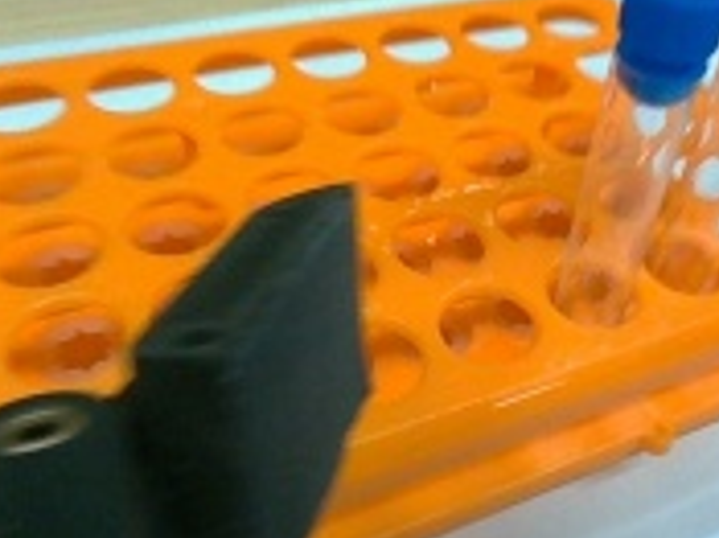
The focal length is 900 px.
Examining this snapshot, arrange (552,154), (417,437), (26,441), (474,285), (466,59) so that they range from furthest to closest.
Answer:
(466,59) > (552,154) > (474,285) > (417,437) > (26,441)

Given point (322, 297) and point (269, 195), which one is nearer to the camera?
point (322, 297)

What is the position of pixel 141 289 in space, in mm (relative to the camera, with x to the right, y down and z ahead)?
(-37, 3, 170)

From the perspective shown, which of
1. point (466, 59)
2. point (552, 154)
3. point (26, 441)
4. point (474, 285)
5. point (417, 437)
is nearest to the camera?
point (26, 441)

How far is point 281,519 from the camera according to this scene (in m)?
0.08

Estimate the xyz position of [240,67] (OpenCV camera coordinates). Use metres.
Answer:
(-0.028, -0.049, 0.226)

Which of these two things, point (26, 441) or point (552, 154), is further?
point (552, 154)

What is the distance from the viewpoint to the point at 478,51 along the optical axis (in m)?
0.22

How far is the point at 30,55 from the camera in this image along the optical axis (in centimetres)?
29.7

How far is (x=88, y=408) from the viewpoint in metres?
0.07

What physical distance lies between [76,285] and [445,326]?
0.07m

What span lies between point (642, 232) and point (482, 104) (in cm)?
7.3

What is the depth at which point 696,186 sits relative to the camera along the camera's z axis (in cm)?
15.7

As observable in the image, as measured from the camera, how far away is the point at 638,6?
119mm

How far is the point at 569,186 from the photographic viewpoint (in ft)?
0.62

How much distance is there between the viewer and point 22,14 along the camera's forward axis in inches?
13.92

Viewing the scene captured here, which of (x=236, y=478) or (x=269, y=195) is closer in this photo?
(x=236, y=478)

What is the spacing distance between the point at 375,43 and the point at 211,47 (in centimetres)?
3.9

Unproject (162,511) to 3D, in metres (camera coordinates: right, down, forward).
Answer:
(-0.015, 0.019, 0.077)

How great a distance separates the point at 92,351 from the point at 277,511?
0.09 m

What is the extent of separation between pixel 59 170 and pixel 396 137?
68 mm

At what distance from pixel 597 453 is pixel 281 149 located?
0.313 ft

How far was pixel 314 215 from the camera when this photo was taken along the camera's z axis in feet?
0.31
